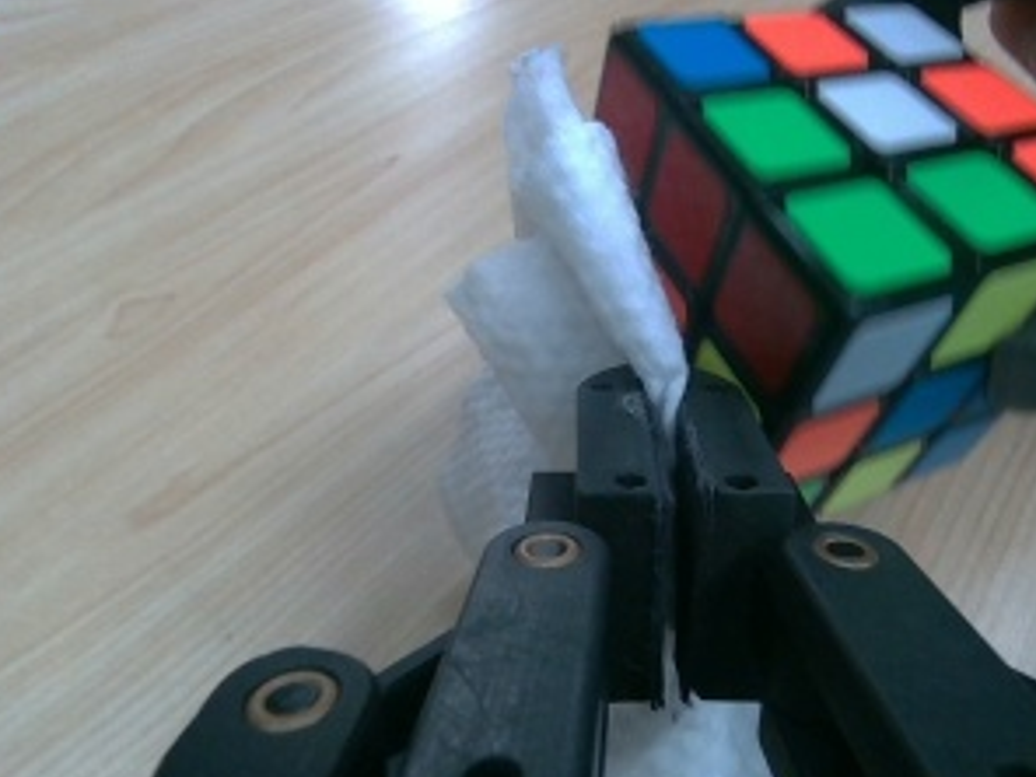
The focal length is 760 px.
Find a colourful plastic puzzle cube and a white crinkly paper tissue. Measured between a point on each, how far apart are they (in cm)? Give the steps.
Colourful plastic puzzle cube: at (883, 204), depth ≈ 8.6 cm
White crinkly paper tissue: at (558, 302), depth ≈ 10.4 cm
Offset in the image plane ≈ 3.9 cm
Depth offset = 10.4 - 8.6 = 1.8 cm
Straight-line distance = sqrt(offset in the image plane^2 + depth offset^2) = sqrt(3.9^2 + 1.8^2) = 4.3 cm
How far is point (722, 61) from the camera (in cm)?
10.0
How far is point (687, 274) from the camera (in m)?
0.09
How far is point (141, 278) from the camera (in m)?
0.23
